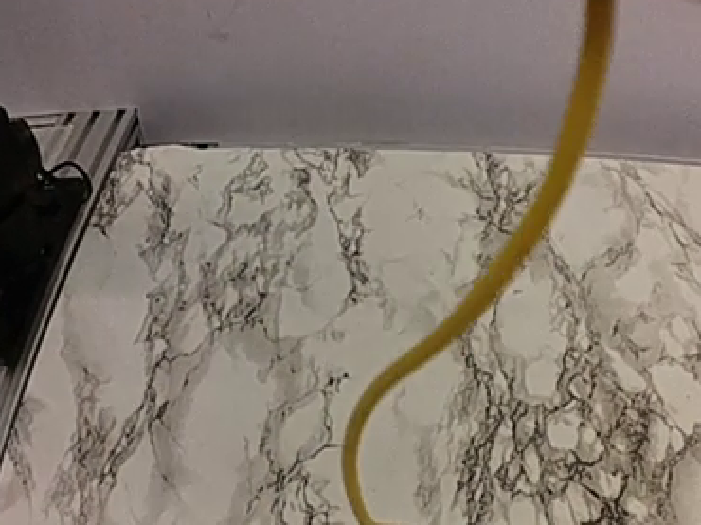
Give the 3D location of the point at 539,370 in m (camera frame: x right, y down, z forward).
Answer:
(0.128, 0.073, 0.427)

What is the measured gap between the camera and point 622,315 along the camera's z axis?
1.508 feet

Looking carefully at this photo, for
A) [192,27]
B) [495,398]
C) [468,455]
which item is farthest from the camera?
[192,27]

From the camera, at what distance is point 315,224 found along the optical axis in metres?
0.526

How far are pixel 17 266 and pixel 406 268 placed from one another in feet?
0.995

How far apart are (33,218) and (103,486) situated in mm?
218

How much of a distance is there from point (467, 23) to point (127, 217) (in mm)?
350

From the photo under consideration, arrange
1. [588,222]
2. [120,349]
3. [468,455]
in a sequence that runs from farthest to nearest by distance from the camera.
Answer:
[588,222] → [120,349] → [468,455]

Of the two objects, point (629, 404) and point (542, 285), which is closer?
point (629, 404)

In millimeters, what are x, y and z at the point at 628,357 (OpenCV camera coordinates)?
(197, 67, 433)

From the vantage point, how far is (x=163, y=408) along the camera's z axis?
16.05 inches

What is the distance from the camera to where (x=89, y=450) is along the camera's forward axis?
1.260ft

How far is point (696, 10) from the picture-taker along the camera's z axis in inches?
21.28

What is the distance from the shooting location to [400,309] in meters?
0.464

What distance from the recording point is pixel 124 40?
1.973 feet

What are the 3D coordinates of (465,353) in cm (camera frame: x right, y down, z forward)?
(7.8, 6.2, 43.9)

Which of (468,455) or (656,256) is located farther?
(656,256)

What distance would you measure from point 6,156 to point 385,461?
320mm

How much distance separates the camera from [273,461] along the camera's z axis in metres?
0.383

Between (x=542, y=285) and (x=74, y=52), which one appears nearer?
(x=542, y=285)

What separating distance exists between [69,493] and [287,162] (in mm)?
342

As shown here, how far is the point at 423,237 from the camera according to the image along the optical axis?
0.515 m

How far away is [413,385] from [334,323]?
7.5cm
